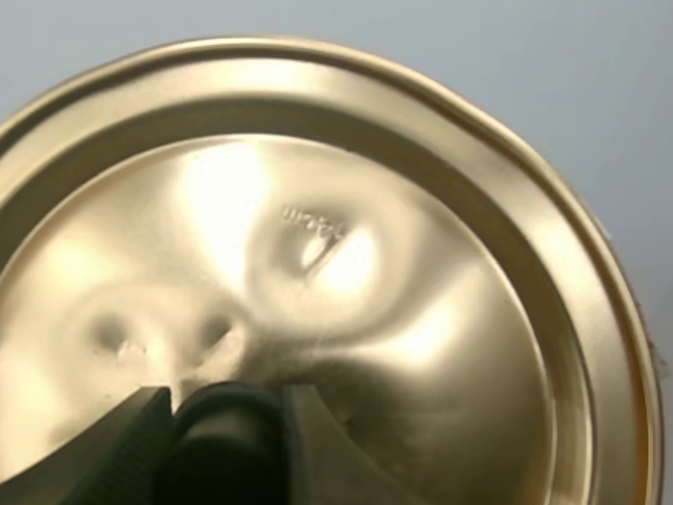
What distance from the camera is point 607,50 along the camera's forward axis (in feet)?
1.245

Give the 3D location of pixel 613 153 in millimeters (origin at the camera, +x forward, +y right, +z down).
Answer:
(409, 181, -65)

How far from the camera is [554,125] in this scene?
15.26 inches

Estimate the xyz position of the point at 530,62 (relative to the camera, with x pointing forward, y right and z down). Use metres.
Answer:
(0.367, 0.114, -0.113)

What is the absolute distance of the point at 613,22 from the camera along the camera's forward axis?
1.226ft

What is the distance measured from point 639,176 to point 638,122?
38 millimetres

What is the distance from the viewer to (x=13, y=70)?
0.934ft

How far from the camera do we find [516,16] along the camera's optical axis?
35.4 centimetres

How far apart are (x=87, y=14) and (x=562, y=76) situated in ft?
0.900

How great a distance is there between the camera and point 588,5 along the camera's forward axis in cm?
36.5

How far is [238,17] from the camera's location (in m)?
0.307

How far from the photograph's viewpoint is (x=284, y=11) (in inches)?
12.34

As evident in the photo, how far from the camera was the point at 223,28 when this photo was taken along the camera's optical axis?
307 mm

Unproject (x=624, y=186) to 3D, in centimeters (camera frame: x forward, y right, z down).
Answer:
(42.1, 19.4, -4.5)
